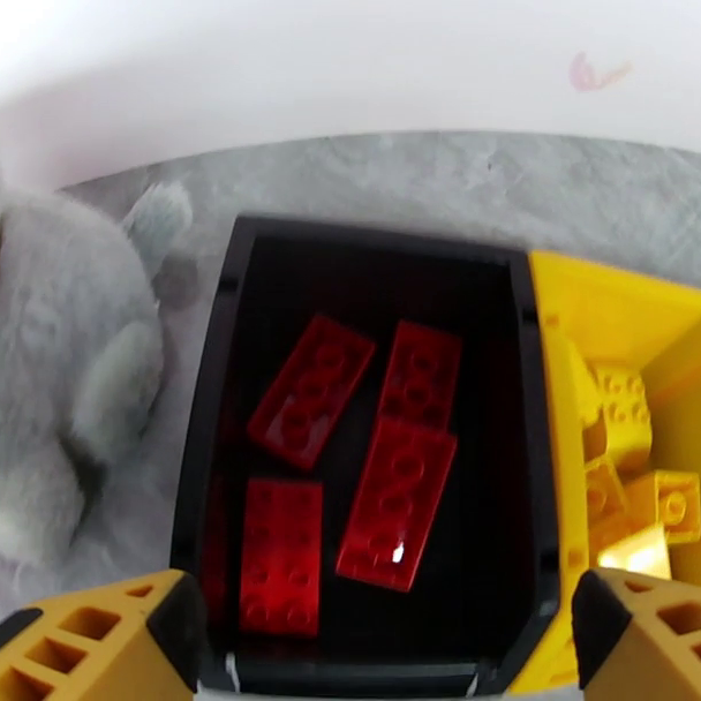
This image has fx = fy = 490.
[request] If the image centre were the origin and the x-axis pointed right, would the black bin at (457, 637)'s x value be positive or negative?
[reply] Positive
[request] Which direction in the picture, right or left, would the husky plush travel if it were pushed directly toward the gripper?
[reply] Right
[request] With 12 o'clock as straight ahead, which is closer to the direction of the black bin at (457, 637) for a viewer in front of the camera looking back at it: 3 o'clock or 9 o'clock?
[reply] 9 o'clock
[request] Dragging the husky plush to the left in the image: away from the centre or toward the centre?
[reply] Away from the centre
